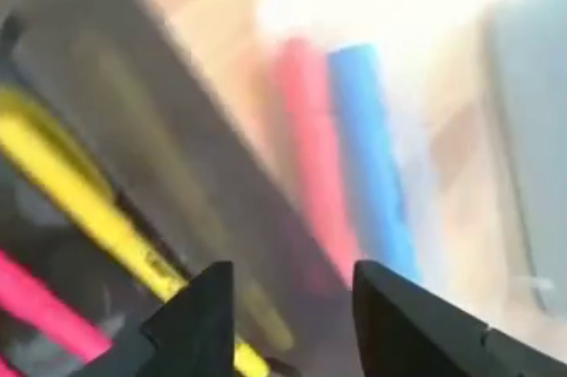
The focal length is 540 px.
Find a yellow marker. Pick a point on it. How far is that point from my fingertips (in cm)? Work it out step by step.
Where the fingertips would meet: at (298, 290), depth ≈ 11.0 cm
Yellow marker: at (14, 123), depth ≈ 14.7 cm
Forward = object depth − fingertip depth = 14.7 − 11.0 = 3.7 cm
Right of the fingertips ≈ -7.4 cm
Down from the fingertips ≈ -3.9 cm
Total distance = √(forward² + right² + down²) = √(3.7² + (-7.4)² + (-3.9)²) = 9.1 cm
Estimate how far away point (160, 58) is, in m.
0.193
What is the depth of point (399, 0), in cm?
24.9
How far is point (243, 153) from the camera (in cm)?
20.8
